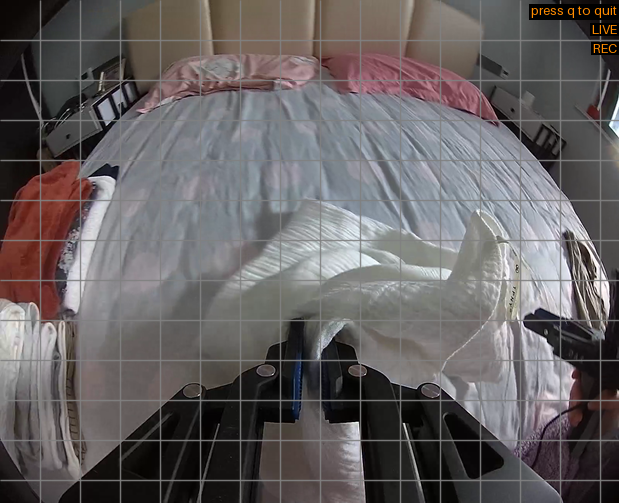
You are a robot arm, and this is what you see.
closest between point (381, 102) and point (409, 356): point (409, 356)
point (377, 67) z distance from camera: 62.5 centimetres
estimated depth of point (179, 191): 36.5 centimetres
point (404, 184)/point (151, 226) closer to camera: point (151, 226)
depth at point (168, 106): 59.0 centimetres
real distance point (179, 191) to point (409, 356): 42.1 centimetres
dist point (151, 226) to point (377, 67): 87.7 centimetres
